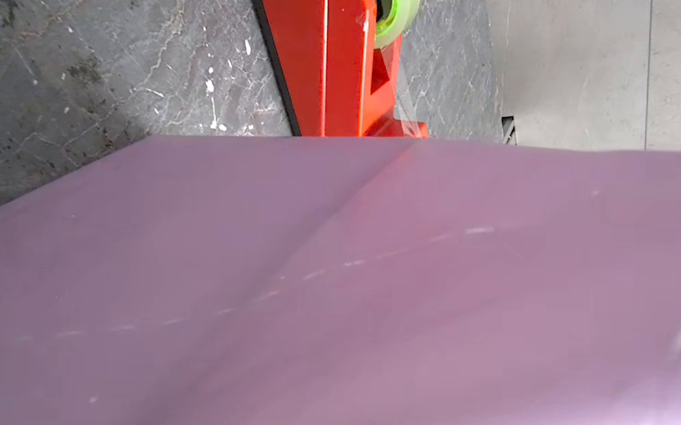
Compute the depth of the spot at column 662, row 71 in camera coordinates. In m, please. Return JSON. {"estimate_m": 0.622}
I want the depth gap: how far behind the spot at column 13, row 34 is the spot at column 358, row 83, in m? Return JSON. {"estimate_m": 0.095}
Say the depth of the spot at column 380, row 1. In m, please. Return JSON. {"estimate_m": 0.248}
